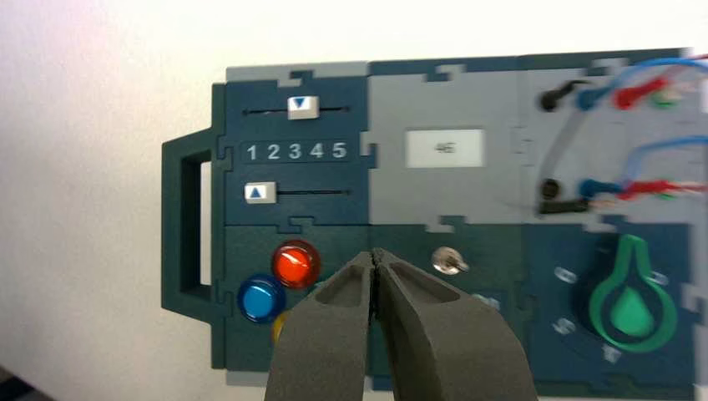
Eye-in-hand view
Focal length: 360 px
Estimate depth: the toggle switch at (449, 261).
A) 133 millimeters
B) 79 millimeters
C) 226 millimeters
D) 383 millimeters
C)
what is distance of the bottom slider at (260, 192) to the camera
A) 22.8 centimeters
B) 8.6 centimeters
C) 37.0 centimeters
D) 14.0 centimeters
A)
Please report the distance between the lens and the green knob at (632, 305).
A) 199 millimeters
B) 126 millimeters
A)
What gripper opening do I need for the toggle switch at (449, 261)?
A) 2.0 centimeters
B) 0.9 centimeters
A)
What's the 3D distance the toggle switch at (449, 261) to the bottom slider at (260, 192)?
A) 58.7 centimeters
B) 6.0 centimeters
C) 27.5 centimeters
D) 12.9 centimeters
D)
